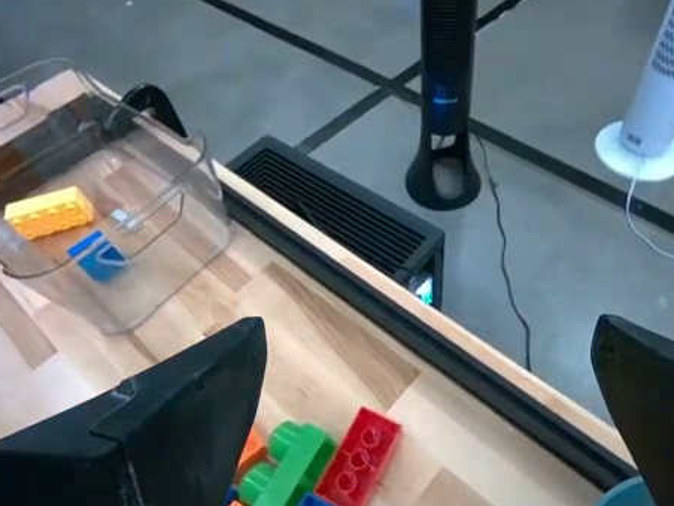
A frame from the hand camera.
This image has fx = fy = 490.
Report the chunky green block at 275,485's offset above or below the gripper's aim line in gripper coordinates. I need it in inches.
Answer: down: 7.2 inches
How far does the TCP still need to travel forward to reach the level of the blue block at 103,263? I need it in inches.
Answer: 8.9 inches
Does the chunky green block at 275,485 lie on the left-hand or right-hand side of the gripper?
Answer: left
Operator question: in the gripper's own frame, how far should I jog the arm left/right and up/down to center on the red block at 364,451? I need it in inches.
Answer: left: 1.2 inches and down: 6.9 inches
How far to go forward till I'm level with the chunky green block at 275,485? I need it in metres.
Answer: 0.137 metres
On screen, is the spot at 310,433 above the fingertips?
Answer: no
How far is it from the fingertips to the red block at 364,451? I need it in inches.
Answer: 9.4 inches
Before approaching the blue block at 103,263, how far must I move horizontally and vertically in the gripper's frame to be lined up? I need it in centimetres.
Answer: left: 22.0 centimetres and down: 6.9 centimetres
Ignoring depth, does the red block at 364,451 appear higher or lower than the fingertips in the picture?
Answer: lower
